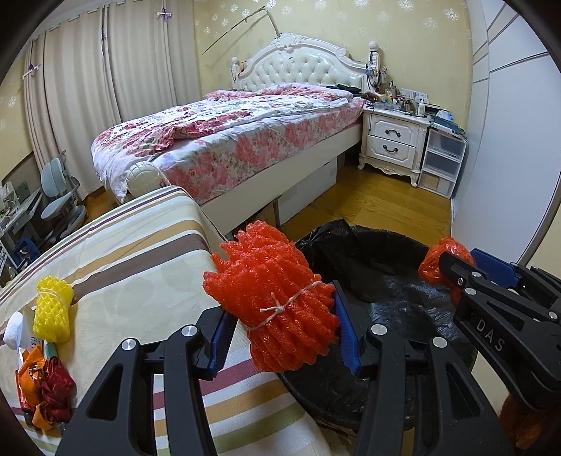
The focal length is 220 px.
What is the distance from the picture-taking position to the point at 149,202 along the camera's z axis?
29.4 centimetres

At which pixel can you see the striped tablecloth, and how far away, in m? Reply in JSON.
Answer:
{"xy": [140, 266], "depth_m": 0.187}

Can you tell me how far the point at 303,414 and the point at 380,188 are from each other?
162.5cm

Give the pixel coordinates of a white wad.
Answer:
(13,332)

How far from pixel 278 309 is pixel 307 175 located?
119.5 cm

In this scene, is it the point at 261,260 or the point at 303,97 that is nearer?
the point at 261,260

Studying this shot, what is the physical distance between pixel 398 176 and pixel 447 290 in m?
1.693

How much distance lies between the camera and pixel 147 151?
51.3 centimetres

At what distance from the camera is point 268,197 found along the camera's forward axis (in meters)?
0.948

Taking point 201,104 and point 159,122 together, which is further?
point 201,104

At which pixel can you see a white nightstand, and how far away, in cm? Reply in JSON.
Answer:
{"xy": [392, 140], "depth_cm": 138.2}

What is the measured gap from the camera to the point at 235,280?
0.269 feet

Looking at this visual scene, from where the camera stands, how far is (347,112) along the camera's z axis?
121.9cm

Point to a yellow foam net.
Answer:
[52, 312]

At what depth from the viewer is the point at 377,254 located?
31.3 cm

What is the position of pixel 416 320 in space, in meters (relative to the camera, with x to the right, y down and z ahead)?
(0.197, 0.126, 0.256)

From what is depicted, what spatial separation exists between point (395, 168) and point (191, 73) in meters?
2.932

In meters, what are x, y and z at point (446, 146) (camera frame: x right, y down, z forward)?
(1.235, -0.679, 1.181)

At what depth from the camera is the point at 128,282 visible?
0.171 metres

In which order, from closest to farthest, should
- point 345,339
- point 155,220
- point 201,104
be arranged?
point 345,339 < point 155,220 < point 201,104

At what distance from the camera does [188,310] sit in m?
0.153

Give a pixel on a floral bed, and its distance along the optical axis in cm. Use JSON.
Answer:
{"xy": [245, 129], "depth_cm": 69.7}
